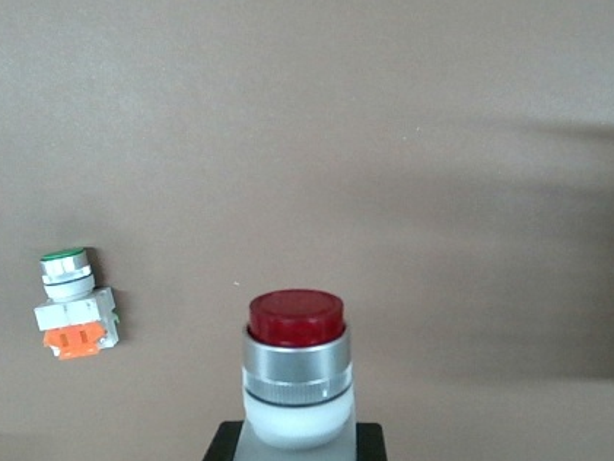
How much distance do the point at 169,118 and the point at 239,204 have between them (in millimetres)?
66

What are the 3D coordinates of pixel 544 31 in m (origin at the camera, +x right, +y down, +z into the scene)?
(0.145, -0.121, 0.342)

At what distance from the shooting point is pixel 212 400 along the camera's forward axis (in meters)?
0.377

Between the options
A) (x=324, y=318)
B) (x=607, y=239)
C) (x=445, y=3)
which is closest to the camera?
(x=324, y=318)

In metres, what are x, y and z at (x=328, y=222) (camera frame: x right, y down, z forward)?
(0.014, -0.005, 0.359)

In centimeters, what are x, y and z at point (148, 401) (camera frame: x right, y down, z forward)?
(-10.6, 11.5, 37.6)

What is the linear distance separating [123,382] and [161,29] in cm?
22.3

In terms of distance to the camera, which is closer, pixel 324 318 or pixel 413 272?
pixel 324 318

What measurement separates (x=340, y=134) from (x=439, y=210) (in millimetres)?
79

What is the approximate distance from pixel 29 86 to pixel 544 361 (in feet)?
1.218

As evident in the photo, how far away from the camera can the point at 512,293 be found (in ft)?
1.208

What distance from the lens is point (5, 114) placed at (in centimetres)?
34.7

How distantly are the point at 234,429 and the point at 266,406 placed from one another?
23 mm

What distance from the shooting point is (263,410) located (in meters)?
0.134

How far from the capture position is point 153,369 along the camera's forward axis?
0.373 meters

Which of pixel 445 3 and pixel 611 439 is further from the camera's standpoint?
pixel 611 439

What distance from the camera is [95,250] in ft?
1.181

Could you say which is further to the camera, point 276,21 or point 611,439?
point 611,439

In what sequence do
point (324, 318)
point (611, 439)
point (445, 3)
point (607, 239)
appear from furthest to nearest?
point (611, 439) → point (607, 239) → point (445, 3) → point (324, 318)

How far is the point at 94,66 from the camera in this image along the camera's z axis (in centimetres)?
34.3

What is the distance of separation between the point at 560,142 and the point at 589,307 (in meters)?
0.113

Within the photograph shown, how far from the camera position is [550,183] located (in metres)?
0.356

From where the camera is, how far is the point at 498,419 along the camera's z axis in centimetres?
38.3
